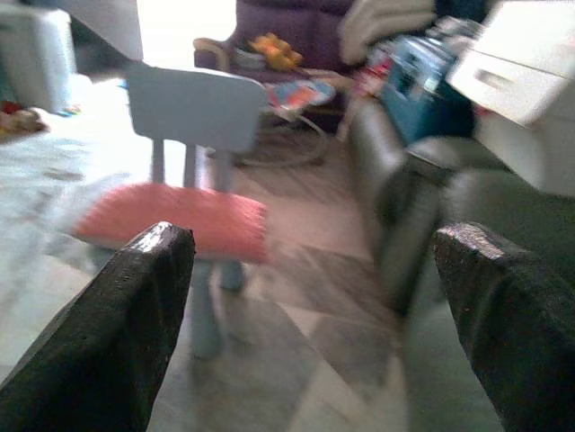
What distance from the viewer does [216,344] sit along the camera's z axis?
0.933 meters

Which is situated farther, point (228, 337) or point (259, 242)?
point (228, 337)

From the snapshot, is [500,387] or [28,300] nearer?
[500,387]

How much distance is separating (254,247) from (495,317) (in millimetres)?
748

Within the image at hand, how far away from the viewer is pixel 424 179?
891mm

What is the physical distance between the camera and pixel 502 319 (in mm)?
73

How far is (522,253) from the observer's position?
7.7 cm

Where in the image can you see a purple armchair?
[296,22]

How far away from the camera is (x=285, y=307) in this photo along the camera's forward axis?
1.106 meters

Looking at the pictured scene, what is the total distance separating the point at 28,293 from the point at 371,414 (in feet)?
3.267

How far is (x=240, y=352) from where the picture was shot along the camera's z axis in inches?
37.88

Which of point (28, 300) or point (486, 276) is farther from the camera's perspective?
point (28, 300)

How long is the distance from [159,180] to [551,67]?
0.874m

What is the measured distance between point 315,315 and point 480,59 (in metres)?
0.781

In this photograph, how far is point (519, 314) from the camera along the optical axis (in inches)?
2.69

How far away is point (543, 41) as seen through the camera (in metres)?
0.629

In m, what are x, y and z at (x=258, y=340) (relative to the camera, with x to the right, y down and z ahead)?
(-0.080, 0.351, 0.997)

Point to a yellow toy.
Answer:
(274, 49)

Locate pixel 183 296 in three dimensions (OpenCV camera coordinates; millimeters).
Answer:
(-27, 22, 95)
